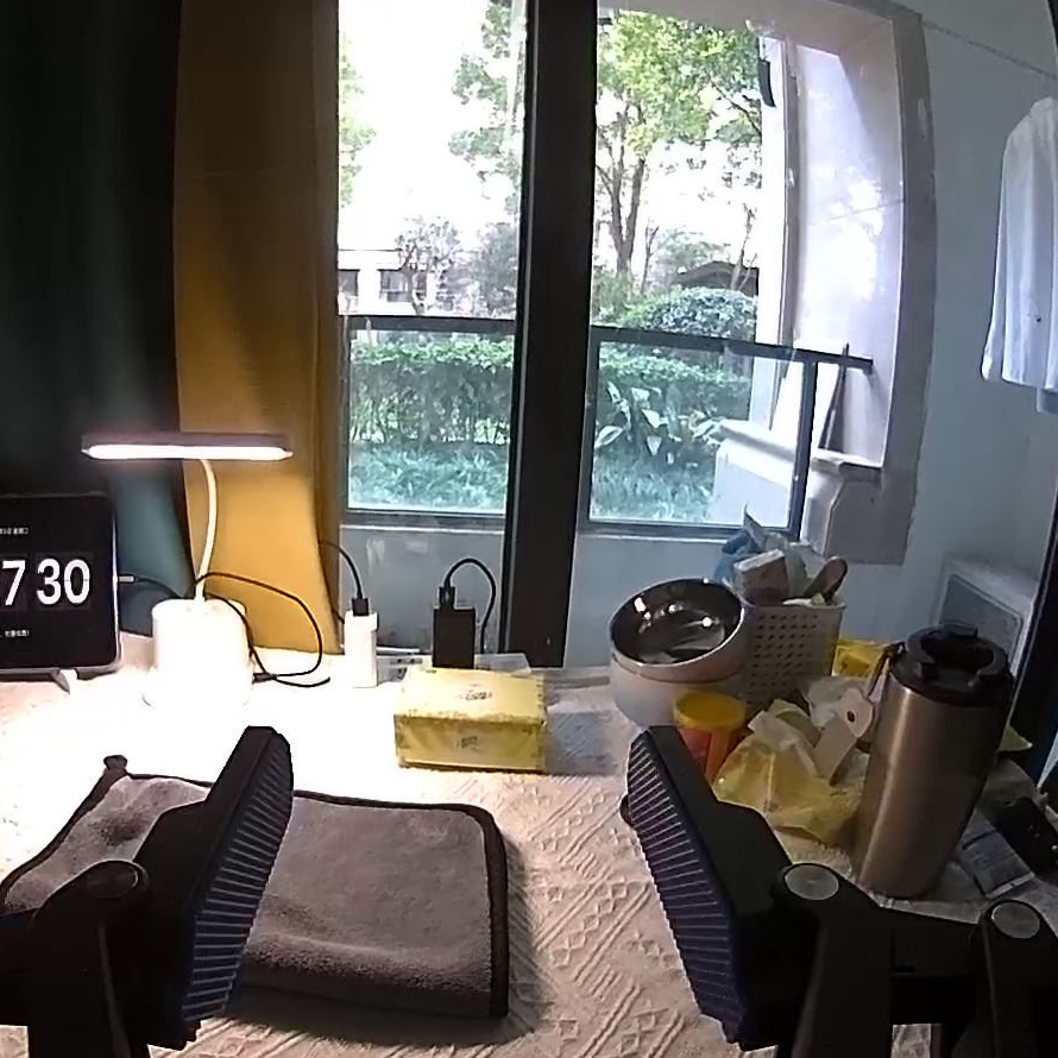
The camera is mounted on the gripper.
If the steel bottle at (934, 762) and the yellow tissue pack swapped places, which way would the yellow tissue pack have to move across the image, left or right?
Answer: Right
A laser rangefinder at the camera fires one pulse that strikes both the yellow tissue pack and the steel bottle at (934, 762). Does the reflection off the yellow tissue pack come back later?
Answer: Yes
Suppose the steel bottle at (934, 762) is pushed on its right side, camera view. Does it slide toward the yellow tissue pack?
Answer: Yes
